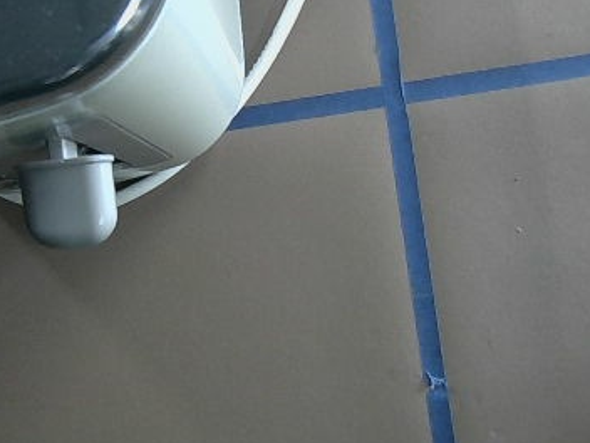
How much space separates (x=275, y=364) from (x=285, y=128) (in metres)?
0.109

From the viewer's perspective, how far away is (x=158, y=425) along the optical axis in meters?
0.359

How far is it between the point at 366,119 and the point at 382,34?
1.57 inches

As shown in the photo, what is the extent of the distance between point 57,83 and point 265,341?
19.6 centimetres

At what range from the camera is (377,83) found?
0.362 metres

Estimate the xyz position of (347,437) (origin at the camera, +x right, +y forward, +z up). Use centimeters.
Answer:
(2.4, 35.6, -9.9)

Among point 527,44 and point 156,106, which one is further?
point 527,44

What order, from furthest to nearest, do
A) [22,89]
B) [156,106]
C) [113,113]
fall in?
1. [156,106]
2. [113,113]
3. [22,89]

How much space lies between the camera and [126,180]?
35.6 cm

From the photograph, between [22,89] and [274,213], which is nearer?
[22,89]

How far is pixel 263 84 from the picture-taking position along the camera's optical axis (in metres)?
0.364

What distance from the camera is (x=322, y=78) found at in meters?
0.363

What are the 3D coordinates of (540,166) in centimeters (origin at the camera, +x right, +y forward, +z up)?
(11.2, 35.7, 2.5)

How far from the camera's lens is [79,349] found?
0.362 metres

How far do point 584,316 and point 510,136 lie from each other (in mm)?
88

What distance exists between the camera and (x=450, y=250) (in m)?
0.357

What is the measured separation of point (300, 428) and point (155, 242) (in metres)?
0.110

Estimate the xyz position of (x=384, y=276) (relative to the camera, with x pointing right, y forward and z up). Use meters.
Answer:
(0.041, 0.358, -0.025)

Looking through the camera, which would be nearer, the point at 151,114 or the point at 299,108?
the point at 151,114

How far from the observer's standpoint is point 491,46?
360 millimetres

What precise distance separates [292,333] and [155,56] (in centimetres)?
18.0

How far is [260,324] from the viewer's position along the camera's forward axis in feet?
1.179

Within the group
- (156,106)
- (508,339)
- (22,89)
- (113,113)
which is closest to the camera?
(22,89)
